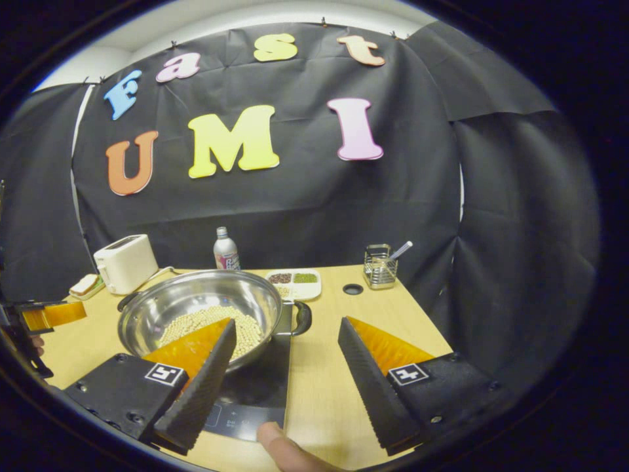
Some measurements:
Depth reading at the surface at (363, 290)?
1. 0.836 m
2. 0.547 m
2. 0.547 m
What distance separates the cooktop at pixel (257, 387) from the camera?
1. 0.215 m
2. 0.140 m
3. 0.091 m
1. 0.215 m
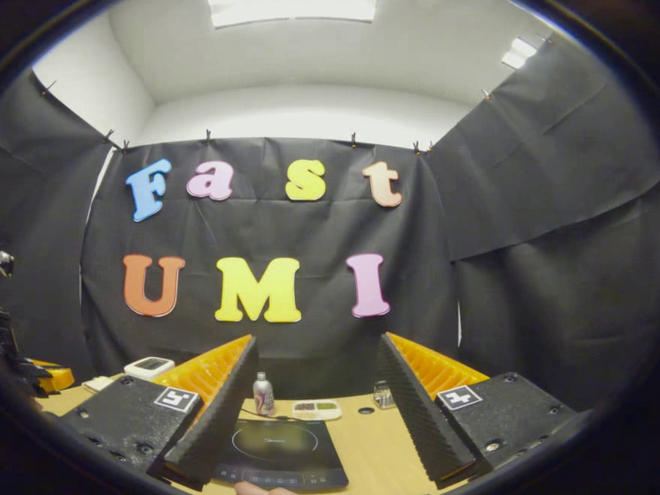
Depth reading at the surface at (344, 140)?
1. 6.796 m
2. 4.003 m
3. 2.357 m
4. 1.389 m
4. 1.389 m
What distance separates the surface at (260, 258) from the camera?
1. 0.337 m
2. 0.496 m
3. 1.073 m
4. 0.729 m
3. 1.073 m
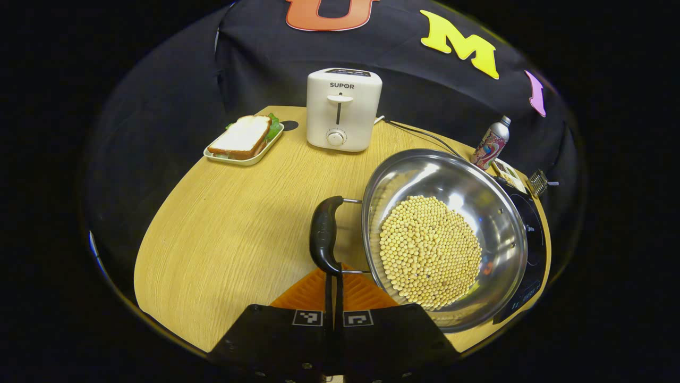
Depth reading at the surface at (404, 190)?
1. 0.500 m
2. 0.106 m
3. 0.231 m
4. 1.085 m
3. 0.231 m
What distance separates the steel pot at pixel (425, 175) from the camera?
1. 0.236 m
2. 0.156 m
3. 0.356 m
4. 0.103 m
1. 0.236 m
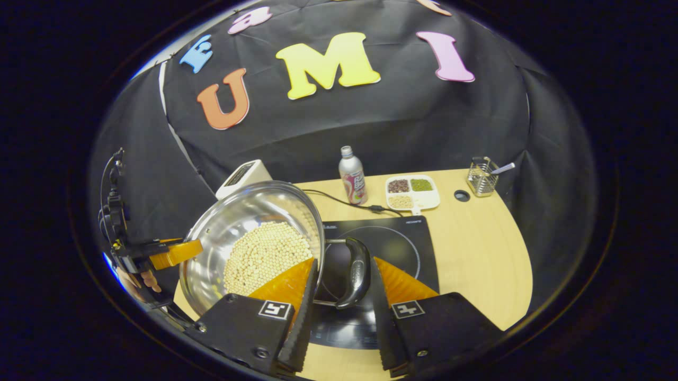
Depth reading at the surface at (393, 81)?
1. 0.121 m
2. 0.487 m
3. 0.242 m
4. 0.060 m
2. 0.487 m
What distance separates the surface at (271, 115) from the camera?
1. 0.351 m
2. 0.613 m
2. 0.613 m
